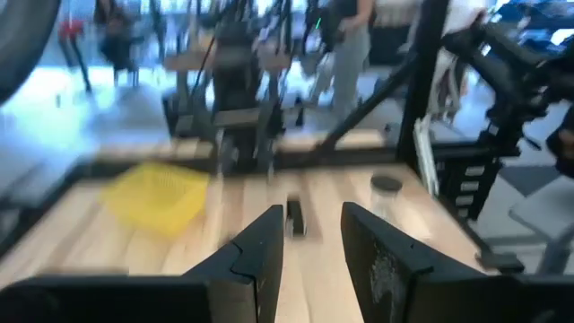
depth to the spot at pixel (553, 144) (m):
0.60
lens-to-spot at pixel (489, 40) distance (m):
0.65
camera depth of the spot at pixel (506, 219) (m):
1.65
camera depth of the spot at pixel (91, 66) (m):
3.83
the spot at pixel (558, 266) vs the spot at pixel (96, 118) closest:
spot at pixel (558, 266)
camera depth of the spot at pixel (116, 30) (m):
3.52
